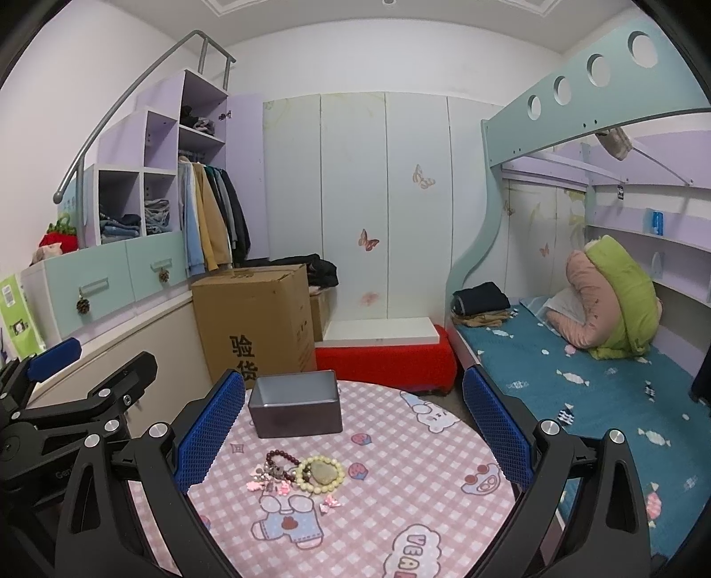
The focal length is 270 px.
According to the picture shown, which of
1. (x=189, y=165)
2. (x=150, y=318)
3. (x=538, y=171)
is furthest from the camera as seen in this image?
(x=538, y=171)

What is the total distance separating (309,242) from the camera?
1.686 meters

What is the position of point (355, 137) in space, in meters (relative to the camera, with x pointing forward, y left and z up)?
(1.483, -0.031, 0.971)

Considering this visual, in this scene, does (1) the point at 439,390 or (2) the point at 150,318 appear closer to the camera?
(2) the point at 150,318

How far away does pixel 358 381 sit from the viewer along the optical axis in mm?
1503

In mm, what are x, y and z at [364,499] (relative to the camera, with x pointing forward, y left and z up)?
(282, -18, -260)

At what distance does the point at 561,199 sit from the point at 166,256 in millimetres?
2385

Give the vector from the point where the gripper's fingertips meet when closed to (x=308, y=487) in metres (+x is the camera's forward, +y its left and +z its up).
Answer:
(0.165, 0.056, -0.213)

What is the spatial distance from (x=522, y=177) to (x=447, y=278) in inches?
34.31

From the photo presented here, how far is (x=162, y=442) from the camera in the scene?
0.060 meters

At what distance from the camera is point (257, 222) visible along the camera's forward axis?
158.5 centimetres

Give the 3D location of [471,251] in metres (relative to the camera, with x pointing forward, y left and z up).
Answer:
(1.592, -0.758, 0.280)

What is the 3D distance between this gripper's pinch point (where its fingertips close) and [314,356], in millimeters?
1298

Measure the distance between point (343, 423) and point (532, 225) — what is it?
1769 millimetres

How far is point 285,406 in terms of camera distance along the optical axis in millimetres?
385

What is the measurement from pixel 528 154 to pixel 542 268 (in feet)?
2.935

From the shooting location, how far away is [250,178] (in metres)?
1.508

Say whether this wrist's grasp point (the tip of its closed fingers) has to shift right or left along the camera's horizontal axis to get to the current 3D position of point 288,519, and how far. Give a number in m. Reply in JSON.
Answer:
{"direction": "left", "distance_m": 0.078}

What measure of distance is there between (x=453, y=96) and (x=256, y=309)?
1730 mm

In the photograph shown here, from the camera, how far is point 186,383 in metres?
0.985

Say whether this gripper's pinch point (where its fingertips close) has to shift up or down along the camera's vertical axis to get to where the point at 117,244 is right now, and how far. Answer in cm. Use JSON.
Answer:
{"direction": "up", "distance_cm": 22.4}

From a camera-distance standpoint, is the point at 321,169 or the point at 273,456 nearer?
the point at 273,456

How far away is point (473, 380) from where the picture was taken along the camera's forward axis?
0.102m

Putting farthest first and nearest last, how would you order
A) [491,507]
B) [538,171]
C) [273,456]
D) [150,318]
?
[538,171] → [150,318] → [273,456] → [491,507]

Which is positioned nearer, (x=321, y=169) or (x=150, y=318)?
(x=150, y=318)

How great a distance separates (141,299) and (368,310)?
1.320 m

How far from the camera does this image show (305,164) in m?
1.548
